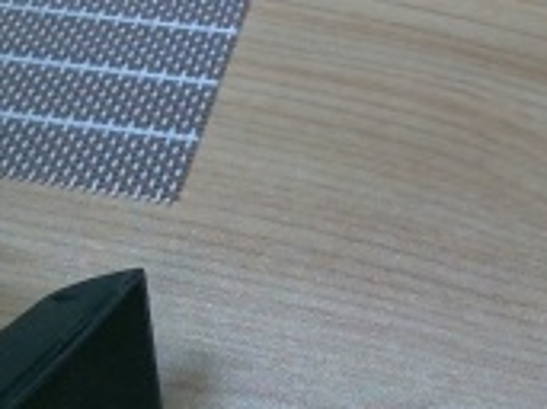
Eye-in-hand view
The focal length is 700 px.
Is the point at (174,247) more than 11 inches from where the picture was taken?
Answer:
no
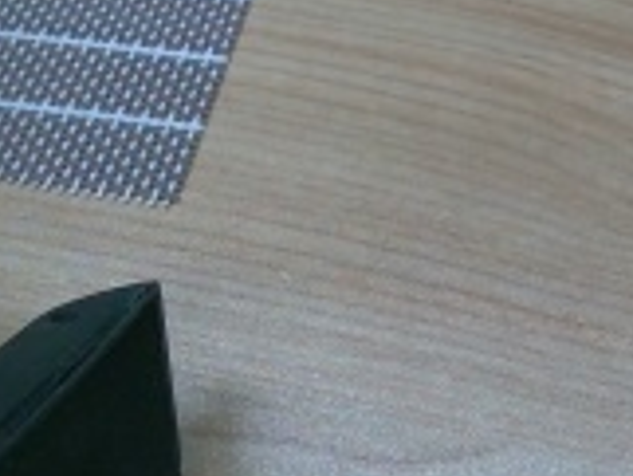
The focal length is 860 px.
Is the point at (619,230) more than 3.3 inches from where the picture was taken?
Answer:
yes
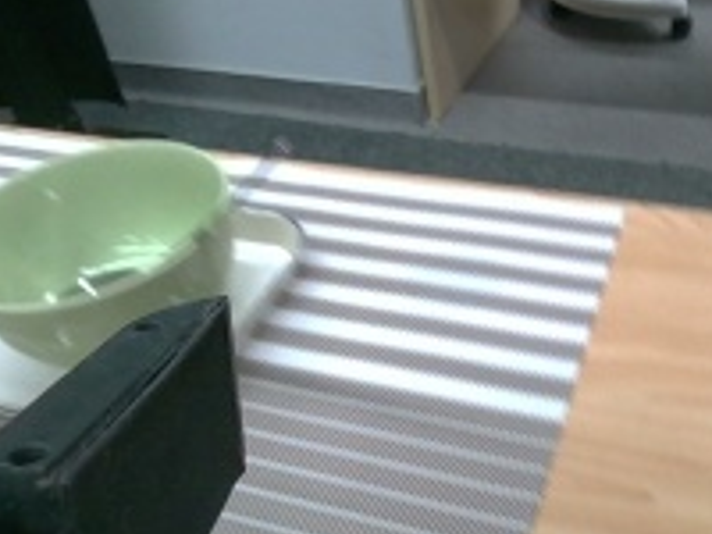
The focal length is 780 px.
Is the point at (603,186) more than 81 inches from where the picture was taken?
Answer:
no
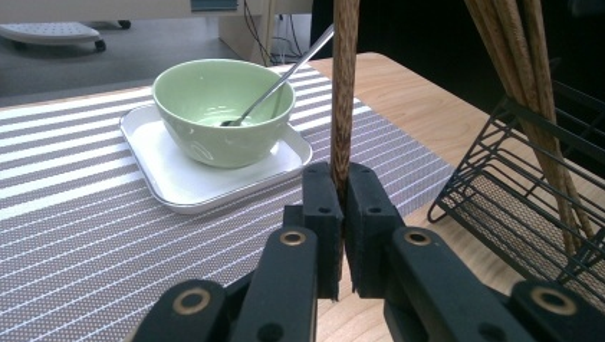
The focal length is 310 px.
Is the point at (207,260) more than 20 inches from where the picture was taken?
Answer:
no
